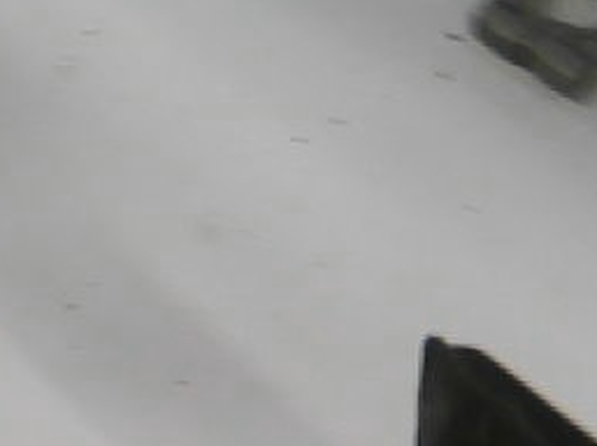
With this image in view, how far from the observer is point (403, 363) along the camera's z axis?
13.01 inches

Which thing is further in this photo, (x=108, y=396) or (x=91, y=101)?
(x=91, y=101)

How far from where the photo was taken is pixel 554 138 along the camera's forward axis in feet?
1.18

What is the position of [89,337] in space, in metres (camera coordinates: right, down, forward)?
(-0.062, 0.034, 0.339)

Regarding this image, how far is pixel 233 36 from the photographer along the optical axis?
1.265 feet

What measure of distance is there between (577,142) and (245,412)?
0.13 metres

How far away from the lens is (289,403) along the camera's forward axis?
327mm

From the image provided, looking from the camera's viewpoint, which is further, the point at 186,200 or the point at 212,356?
the point at 186,200

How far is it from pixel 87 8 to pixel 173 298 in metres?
0.12

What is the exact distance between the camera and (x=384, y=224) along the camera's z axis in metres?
0.35

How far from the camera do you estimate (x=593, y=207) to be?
1.144ft

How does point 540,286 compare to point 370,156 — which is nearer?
point 540,286

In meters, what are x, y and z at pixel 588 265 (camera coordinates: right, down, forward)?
(0.080, 0.011, 0.340)

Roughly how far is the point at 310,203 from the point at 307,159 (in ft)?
0.05

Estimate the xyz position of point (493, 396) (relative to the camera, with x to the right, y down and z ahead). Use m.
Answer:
(0.016, 0.015, 0.105)

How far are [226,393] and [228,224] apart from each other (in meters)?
0.05

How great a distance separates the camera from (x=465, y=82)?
14.58 inches

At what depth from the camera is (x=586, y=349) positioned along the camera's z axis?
0.33 meters

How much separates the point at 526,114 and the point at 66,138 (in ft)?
0.47

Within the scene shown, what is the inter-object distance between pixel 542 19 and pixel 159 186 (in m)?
0.13

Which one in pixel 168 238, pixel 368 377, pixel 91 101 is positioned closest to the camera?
pixel 368 377

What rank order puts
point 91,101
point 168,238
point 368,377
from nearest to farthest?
point 368,377 < point 168,238 < point 91,101

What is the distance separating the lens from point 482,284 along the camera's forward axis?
34.0cm
